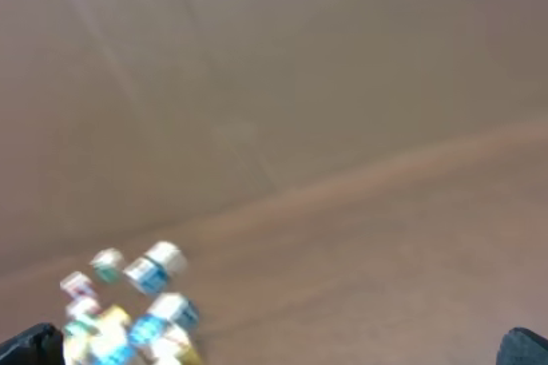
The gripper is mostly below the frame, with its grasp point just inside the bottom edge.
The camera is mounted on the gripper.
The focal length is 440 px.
The sideways correction needed to align the end effector with the blue-faced cube near (175, 309) is 5 inches to the left.
In the pointing direction, the distance still to close between the jaws and the blue-faced cube near (175, 309) is 11 inches.
